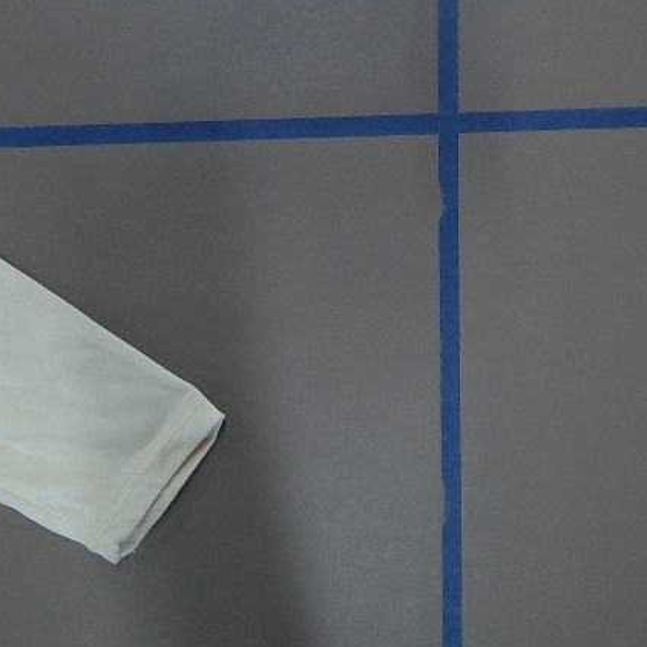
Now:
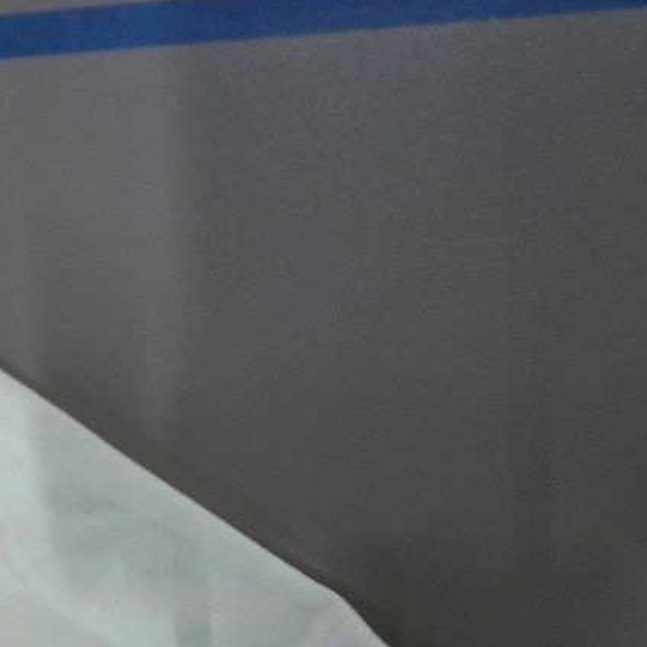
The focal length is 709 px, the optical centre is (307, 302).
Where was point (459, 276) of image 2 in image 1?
[249, 249]
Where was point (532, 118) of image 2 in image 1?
[281, 181]
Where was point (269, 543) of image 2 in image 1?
[165, 367]
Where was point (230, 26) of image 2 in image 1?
[151, 135]
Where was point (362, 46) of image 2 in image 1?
[209, 147]
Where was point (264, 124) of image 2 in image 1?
[165, 179]
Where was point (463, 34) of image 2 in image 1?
[252, 144]
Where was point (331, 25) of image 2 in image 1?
[195, 137]
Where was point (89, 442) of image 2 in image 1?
[84, 320]
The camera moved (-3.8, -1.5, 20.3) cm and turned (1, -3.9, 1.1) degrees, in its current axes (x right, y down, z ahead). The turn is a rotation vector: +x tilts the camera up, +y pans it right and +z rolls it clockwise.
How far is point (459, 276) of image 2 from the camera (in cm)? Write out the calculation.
Same point in image 1: (249, 249)
Lens distortion: small
Without the rotation = (249, 249) rotated by (-1, 3.9, -1.1) degrees = (297, 262)
Shift in x = 297 − 459 = -162 px
Pixels from centre = 297 − 307 = -10 px
Depth = (focal length × move right − pixels from centre × move ahead) / shift = (709 × (-3.8) − (-10) × 20.3) / (-162) = (-2694.2 − (-203)) / (-162) = -2491.2 / (-162) = 15.4 cm
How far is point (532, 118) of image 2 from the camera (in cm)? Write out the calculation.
Same point in image 1: (281, 181)
Lens distortion: small
Without the rotation = (281, 181) rotated by (-1, 3.9, -1.1) degrees = (327, 194)
Shift in x = 327 − 532 = -205 px
Pixels from centre = 327 − 307 = 20 px
Depth = (focal length × move right − pixels from centre × move ahead) / shift = (709 × (-3.8) − 20 × 20.3) / (-205) = (-2694.2 − 406) / (-205) = -3100.2 / (-205) = 15.1 cm
